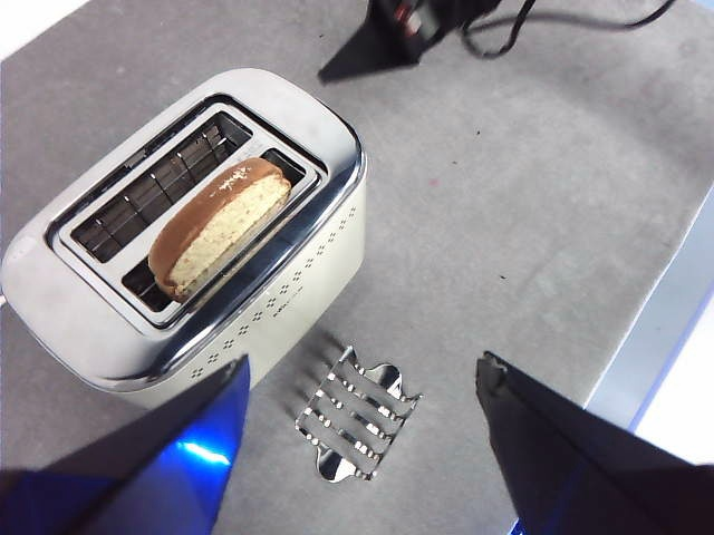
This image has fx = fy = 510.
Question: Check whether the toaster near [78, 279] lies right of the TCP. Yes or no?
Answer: No

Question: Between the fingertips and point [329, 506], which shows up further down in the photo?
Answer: Point [329, 506]

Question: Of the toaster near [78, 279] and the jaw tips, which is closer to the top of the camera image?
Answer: The toaster near [78, 279]

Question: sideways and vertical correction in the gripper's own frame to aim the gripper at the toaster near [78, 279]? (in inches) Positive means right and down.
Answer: -7.3, 2.0

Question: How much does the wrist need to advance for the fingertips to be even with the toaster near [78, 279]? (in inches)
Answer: 7.5

